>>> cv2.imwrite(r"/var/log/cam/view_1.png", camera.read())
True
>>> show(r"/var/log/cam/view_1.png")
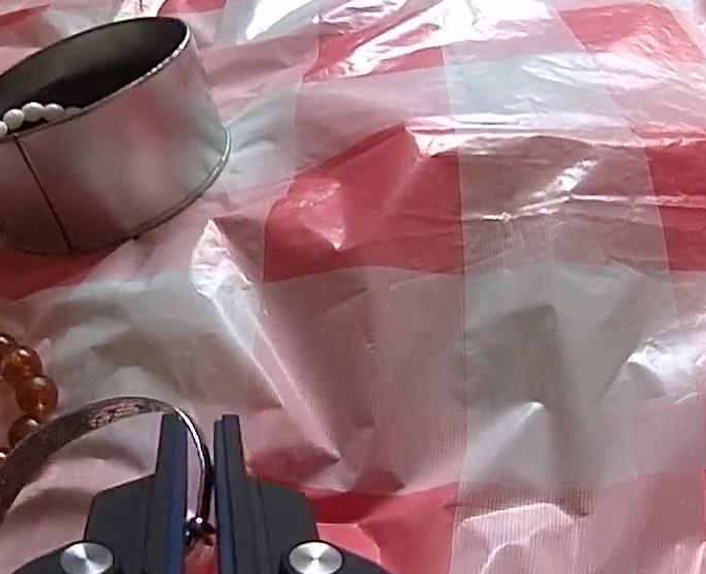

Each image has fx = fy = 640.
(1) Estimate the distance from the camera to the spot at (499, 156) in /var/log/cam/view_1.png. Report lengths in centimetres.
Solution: ~17.4 centimeters
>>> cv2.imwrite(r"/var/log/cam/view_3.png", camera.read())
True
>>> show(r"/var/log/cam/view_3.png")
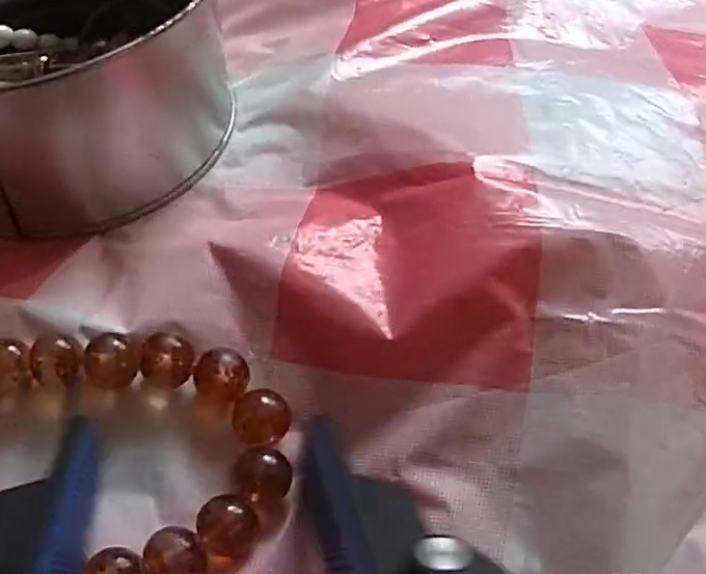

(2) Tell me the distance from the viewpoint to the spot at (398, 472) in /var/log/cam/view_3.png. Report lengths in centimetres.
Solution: ~11.6 centimeters
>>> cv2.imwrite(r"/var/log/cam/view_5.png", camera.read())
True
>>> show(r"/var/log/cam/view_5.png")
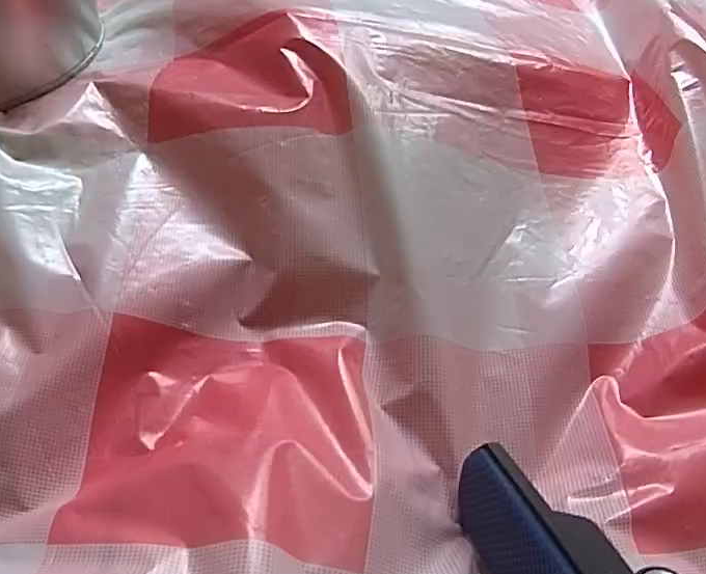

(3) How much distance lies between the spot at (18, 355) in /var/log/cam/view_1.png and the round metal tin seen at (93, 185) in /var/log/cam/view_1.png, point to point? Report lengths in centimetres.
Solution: ~6.4 centimeters
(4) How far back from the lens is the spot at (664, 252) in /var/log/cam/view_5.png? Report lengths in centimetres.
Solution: ~15.3 centimeters
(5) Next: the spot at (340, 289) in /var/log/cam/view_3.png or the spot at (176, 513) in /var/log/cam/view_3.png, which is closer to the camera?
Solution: The spot at (176, 513) in /var/log/cam/view_3.png
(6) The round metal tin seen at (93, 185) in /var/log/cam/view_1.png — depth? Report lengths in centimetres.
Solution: ~19.1 centimeters
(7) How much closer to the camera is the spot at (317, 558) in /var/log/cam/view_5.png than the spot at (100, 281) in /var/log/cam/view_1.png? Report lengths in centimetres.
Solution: 8.2 centimeters
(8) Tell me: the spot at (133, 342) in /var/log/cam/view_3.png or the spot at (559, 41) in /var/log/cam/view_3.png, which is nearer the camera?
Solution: The spot at (133, 342) in /var/log/cam/view_3.png
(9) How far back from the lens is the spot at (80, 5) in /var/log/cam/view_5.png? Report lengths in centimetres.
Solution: ~18.8 centimeters
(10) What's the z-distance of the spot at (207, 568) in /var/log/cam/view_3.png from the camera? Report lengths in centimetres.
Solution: ~10.7 centimeters
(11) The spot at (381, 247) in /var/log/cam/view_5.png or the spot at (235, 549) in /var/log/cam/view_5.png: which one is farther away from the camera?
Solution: The spot at (381, 247) in /var/log/cam/view_5.png
